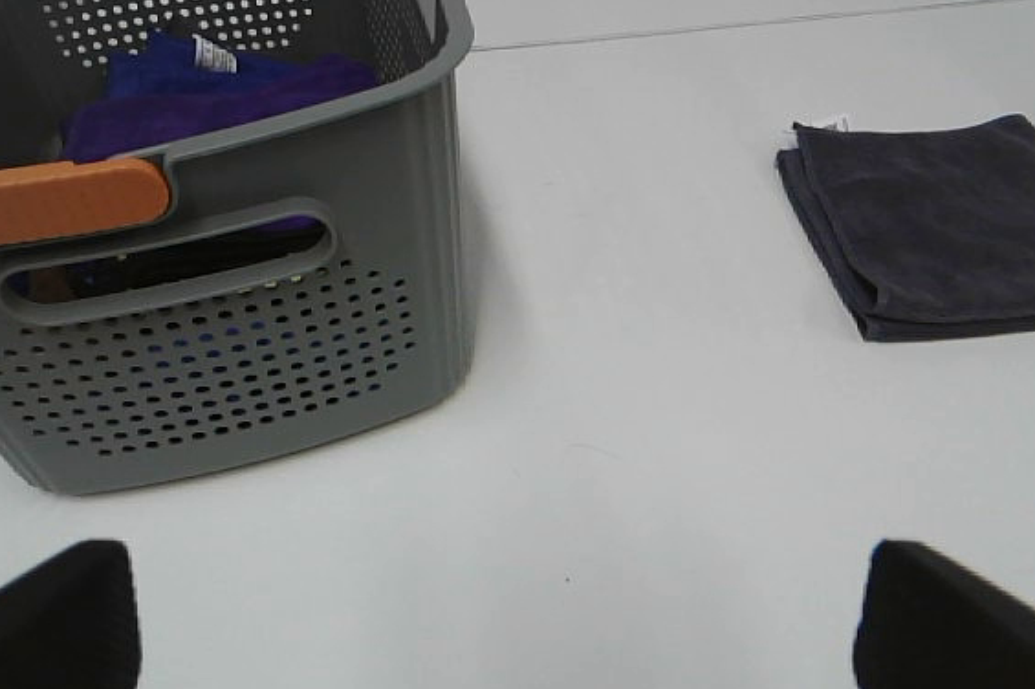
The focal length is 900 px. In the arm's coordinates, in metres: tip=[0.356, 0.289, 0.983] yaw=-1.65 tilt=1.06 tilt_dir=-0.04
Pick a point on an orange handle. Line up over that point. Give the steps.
Orange handle: pixel (39, 204)
Spot straight below the gripper: below the image
Error right in the image ≈ -0.149 m
Error up in the image ≈ 0.169 m
Image right, in the arm's axes = (cos(yaw), sin(yaw)) = (cos(-1.65), sin(-1.65)) = (-0.079, -0.997)
Image up, in the arm's axes = (-sin(yaw), cos(yaw)) = (0.997, -0.079)
Move = error right × image right + error up × image up = -0.149 × (-0.079, -0.997) + 0.169 × (0.997, -0.079) = (0.180, 0.135) m
Goal = tip + move = (0.356, 0.289) + (0.180, 0.135) = (0.536, 0.424) m
Distance to move = √(0.180² + 0.135²) = 0.225 m
Lined up to begin with (within 0.02 m)? 0.225 ≥ 0.02, so no
